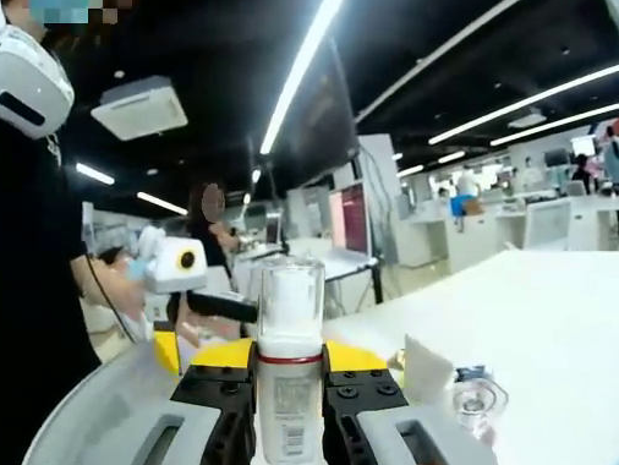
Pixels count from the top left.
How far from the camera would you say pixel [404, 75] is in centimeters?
283 cm from the camera.
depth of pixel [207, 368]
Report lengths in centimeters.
Maybe 8 cm.
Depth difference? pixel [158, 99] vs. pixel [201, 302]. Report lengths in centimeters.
That's about 175 cm.
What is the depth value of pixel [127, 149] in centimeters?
The depth is 335 cm.
